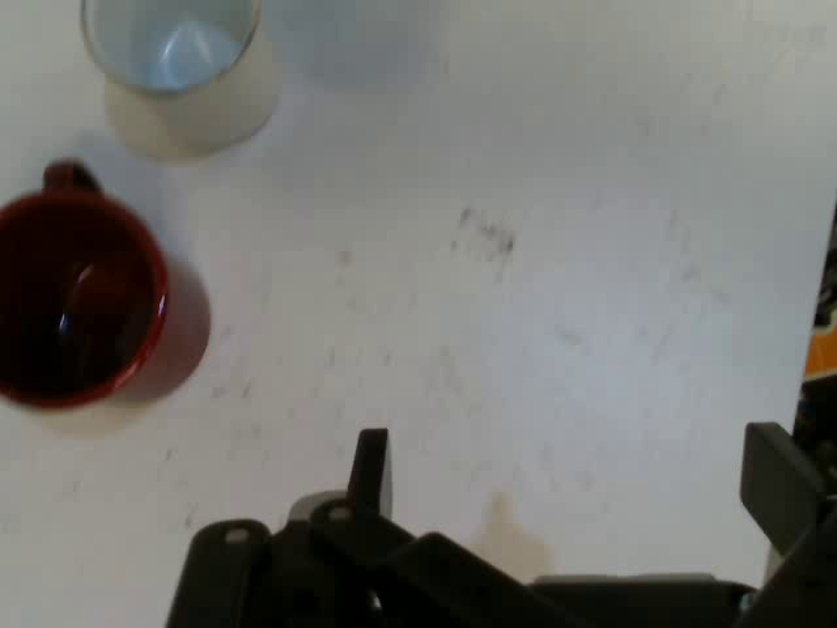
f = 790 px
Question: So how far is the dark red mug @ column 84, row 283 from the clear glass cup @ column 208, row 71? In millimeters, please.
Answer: 142 mm.

